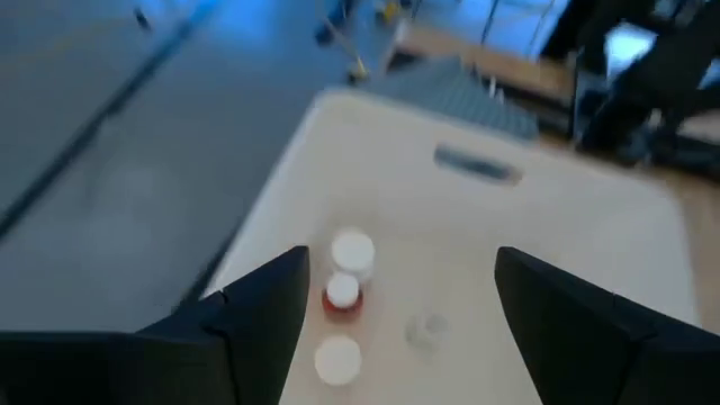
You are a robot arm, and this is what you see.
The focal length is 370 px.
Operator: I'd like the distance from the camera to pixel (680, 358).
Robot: 0.05 m
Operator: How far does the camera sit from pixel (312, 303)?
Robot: 0.43 m
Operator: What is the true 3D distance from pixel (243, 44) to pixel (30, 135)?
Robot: 1.05 m
